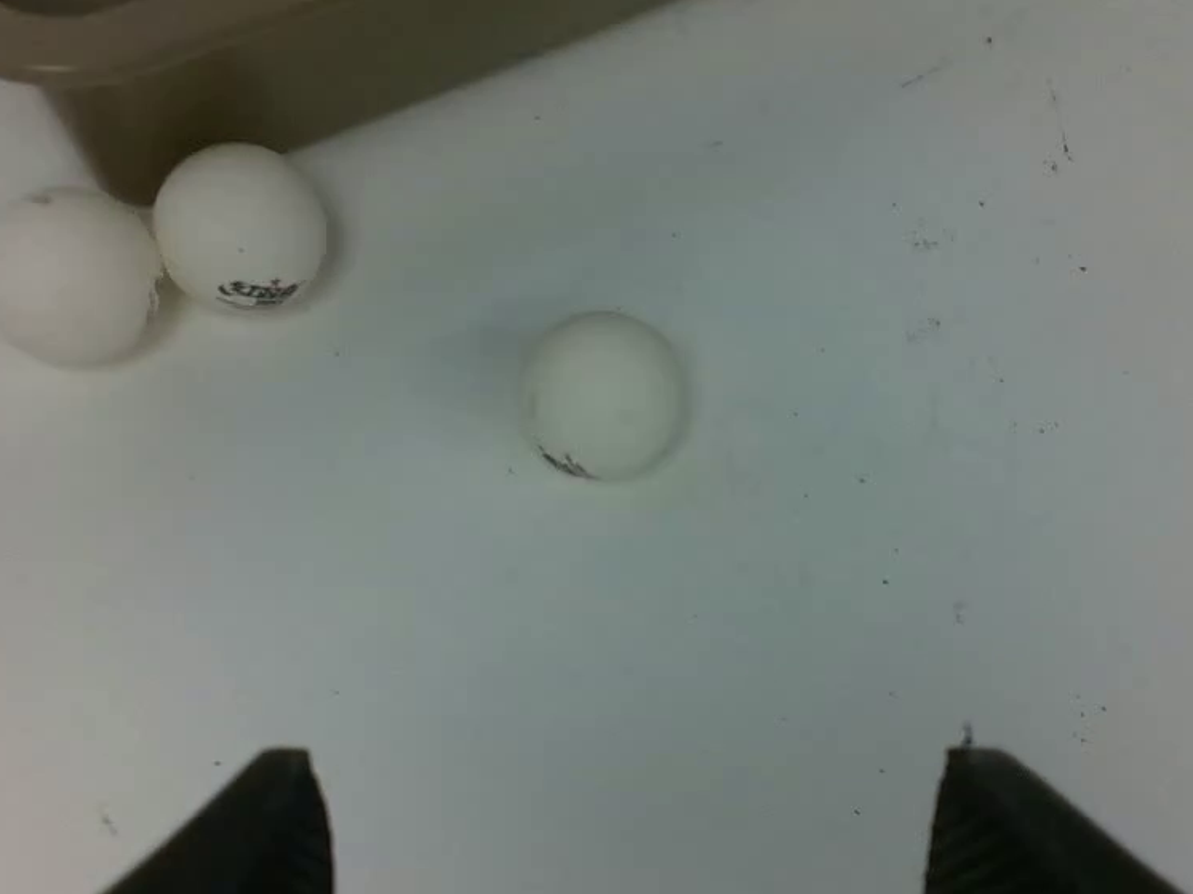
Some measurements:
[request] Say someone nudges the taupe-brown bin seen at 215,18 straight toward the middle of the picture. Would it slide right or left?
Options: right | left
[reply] right
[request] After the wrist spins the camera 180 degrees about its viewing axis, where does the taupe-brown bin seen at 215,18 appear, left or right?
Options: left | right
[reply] right
